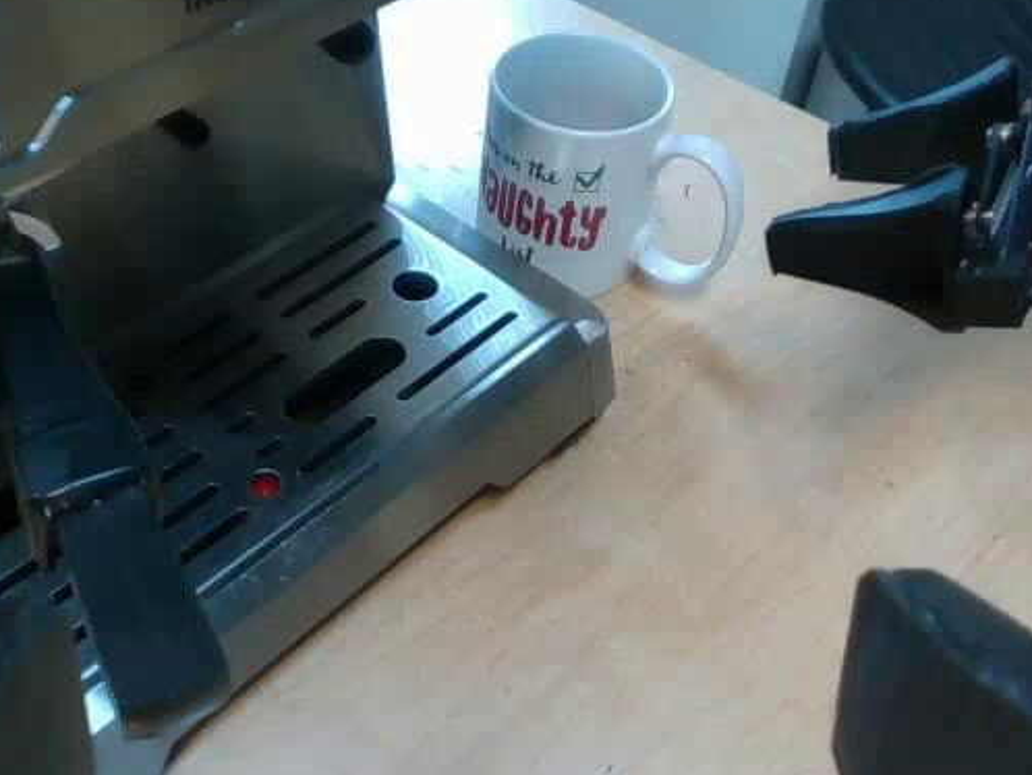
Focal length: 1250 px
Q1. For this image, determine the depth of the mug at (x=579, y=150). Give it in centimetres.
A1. 52.0 cm

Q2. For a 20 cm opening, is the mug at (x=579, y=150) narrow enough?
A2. yes

